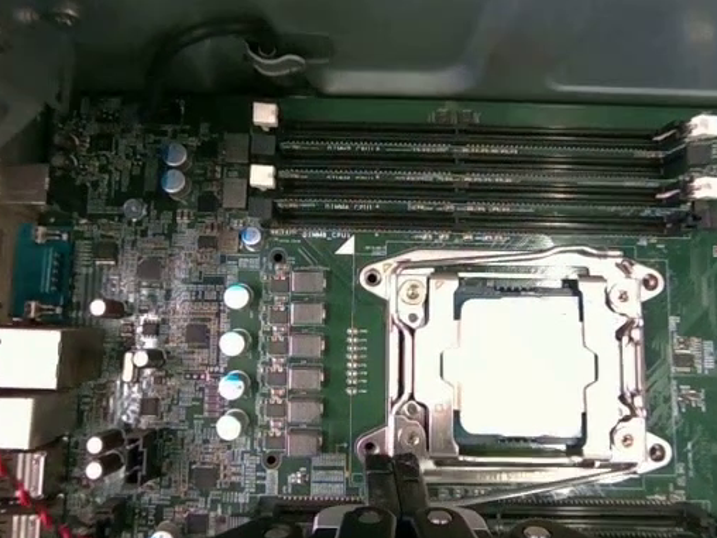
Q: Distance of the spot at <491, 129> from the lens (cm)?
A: Approximately 19 cm.
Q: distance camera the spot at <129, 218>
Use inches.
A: 7 in or so.
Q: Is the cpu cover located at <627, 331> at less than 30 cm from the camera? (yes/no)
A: Yes
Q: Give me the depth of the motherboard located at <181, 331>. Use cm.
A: 19 cm from the camera.
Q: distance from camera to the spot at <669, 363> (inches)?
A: Depth: 7 in.
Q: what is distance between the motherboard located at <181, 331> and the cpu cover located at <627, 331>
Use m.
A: Close to 0.15 m.
